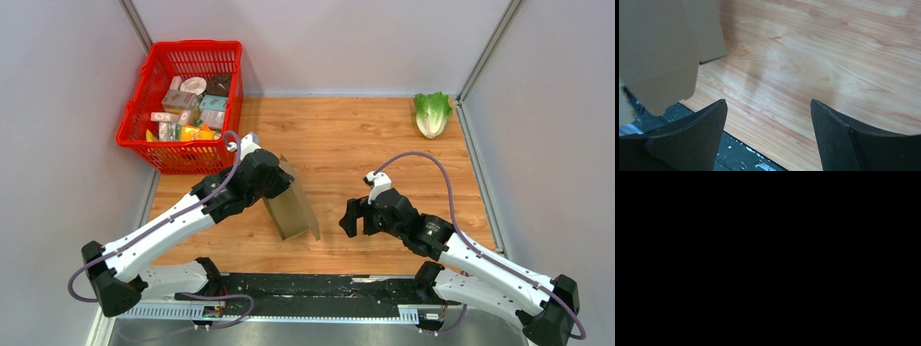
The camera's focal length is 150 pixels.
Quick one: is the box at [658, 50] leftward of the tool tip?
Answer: yes
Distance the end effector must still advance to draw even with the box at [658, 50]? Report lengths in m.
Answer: 0.050 meters
